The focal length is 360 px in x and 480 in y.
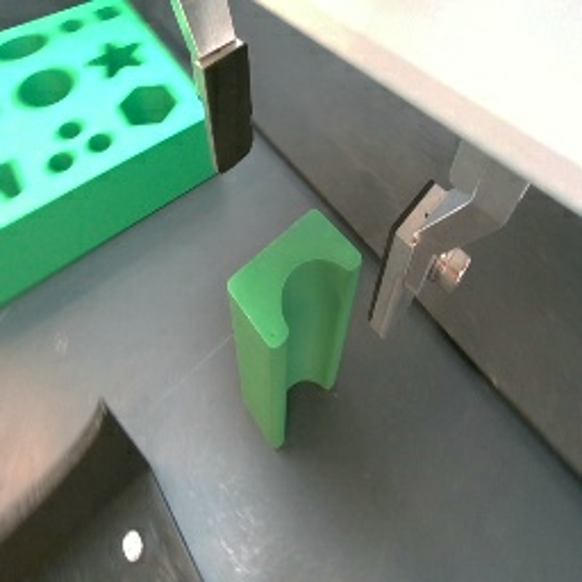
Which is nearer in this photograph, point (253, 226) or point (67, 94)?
point (253, 226)

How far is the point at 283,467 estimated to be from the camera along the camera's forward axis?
0.23 meters

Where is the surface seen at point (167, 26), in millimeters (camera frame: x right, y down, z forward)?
(-155, -264, 466)

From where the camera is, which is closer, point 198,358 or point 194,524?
point 194,524

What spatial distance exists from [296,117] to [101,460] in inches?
10.82

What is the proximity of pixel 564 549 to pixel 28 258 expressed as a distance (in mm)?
392

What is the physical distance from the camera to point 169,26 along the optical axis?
18.23 inches

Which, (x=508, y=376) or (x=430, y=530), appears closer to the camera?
(x=430, y=530)

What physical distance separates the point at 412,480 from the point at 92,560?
19.2 centimetres

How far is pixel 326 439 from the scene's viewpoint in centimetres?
23.5

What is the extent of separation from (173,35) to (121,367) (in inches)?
14.00

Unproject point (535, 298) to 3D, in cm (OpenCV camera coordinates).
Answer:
(16.6, 0.4, 23.2)

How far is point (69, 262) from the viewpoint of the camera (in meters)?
0.30

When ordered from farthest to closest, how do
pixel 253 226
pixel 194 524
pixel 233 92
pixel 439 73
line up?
pixel 253 226 > pixel 194 524 > pixel 233 92 > pixel 439 73

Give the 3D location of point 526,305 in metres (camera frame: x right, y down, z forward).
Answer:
(0.162, 0.007, 0.235)

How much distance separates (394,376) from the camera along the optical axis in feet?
0.84

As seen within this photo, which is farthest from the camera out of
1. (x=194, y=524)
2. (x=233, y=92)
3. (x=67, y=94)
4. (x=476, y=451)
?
(x=67, y=94)

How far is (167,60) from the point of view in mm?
349

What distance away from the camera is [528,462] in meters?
0.23

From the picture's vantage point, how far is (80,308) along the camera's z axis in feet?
0.92

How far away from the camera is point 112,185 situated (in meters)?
0.29

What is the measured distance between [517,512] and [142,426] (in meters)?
0.24

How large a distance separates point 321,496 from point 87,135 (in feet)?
0.92
